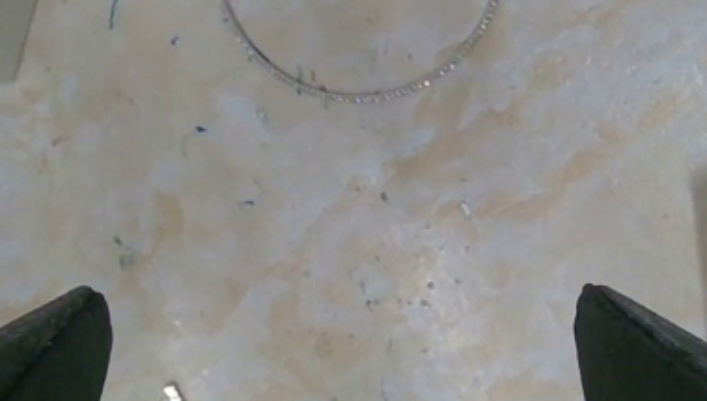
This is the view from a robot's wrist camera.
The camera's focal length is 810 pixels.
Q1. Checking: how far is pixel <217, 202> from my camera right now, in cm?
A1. Roughly 31.8 cm

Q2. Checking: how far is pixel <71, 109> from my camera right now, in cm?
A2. Roughly 32.6 cm

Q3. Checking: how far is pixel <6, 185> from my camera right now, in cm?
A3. Roughly 33.8 cm

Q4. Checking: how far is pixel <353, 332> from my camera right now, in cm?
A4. Roughly 31.3 cm

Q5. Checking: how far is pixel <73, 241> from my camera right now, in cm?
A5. Roughly 33.5 cm

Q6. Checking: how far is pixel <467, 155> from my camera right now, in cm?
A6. Roughly 29.3 cm

